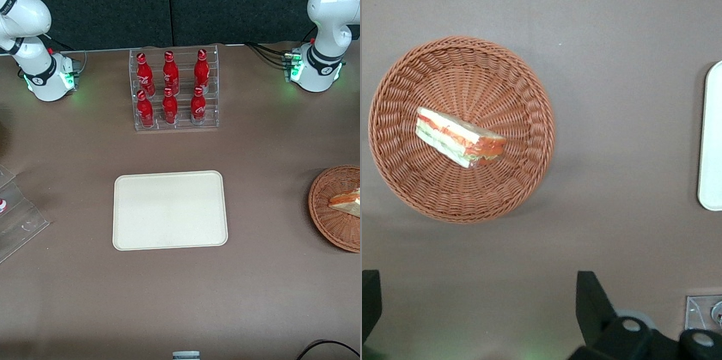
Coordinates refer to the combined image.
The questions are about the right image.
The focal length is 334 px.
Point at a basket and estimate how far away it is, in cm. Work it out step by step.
Pixel: (400, 173)
Opposite edges: (432, 42), (491, 218)
Size in the image = √((491 − 432)² + (218 − 42)²) = 186 px
Real size ≈ 28.8 cm
Distance from the camera = focal length × real size / size in the image = 334 × 28.8 / 186 = 51.7 cm
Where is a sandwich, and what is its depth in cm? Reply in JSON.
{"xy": [458, 136], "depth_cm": 46.7}
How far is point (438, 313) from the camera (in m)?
0.654
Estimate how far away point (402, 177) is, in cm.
56.0
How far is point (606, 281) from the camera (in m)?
0.641
